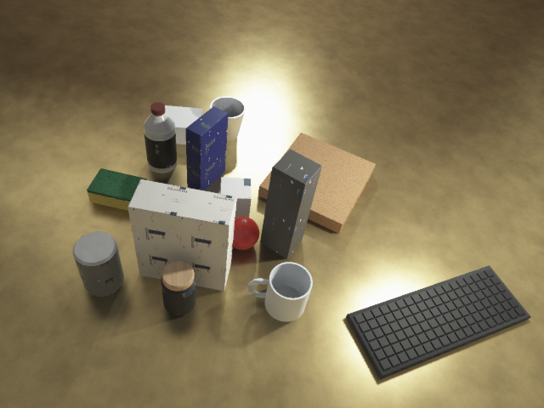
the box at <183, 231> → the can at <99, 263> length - 0.16 metres
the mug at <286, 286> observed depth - 0.94 metres
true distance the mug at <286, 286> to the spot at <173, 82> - 0.72 metres
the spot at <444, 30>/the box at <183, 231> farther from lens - The spot at <444, 30>
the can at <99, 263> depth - 0.81 metres
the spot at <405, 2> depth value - 1.86 metres
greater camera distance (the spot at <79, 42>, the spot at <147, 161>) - The spot at <79, 42>
